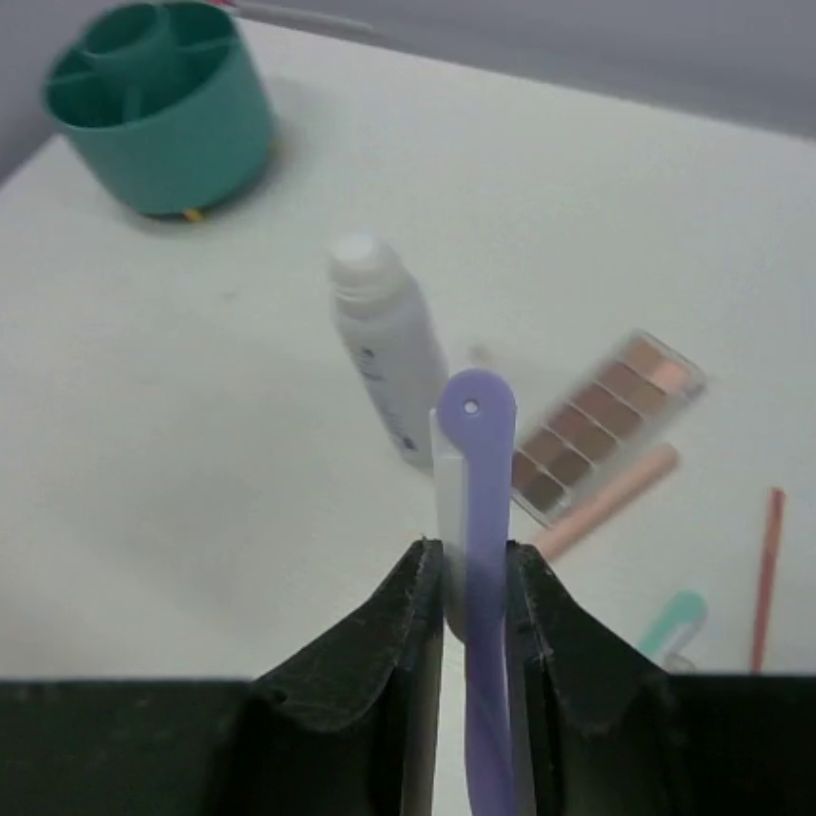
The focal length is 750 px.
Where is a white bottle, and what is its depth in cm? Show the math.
Position in the image: (385, 322)
Edges: (355, 367), (433, 331)
Size in the image = sqrt((433 - 355)^2 + (367 - 331)^2) = 86 px
Physical size ≈ 4.1 cm
Distance = focal length * physical size / size in the image = 750 * 4.1 / 86 = 35.8 cm
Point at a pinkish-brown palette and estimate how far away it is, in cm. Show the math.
Position in the image: (645, 381)
Edges: (571, 395), (627, 455)
Size in the image = sqrt((627 - 571)^2 + (455 - 395)^2) = 82 px
Physical size ≈ 4.7 cm
Distance = focal length * physical size / size in the image = 750 * 4.7 / 82 = 43.0 cm
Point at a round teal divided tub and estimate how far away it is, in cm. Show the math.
Position in the image: (156, 96)
Edges: (76, 150), (252, 63)
Size in the image = sqrt((252 - 76)^2 + (150 - 63)^2) = 196 px
Physical size ≈ 13.5 cm
Distance = focal length * physical size / size in the image = 750 * 13.5 / 196 = 51.7 cm
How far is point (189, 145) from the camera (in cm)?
52.7
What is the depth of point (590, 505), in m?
0.392
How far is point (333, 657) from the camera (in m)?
0.087
